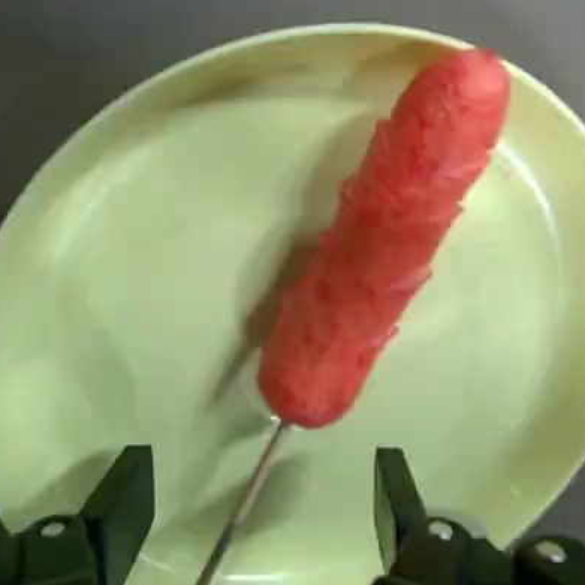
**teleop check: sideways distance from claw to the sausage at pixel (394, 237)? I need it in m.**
0.03 to the right

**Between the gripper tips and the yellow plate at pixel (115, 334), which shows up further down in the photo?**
the gripper tips

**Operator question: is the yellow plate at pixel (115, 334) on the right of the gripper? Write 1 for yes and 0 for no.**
0

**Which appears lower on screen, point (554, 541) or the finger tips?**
point (554, 541)

